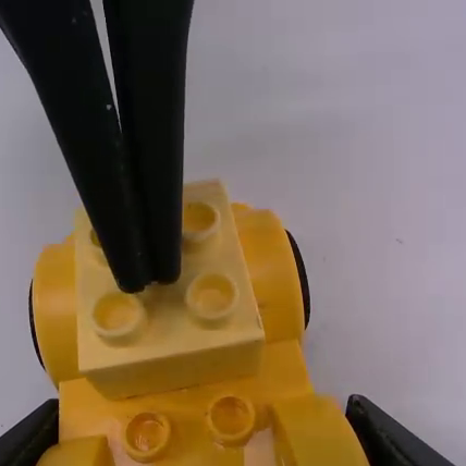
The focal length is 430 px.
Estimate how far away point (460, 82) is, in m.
0.17
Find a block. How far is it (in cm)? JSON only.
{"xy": [191, 332], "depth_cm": 7.5}
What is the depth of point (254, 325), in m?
0.08
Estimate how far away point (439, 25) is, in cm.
18.8
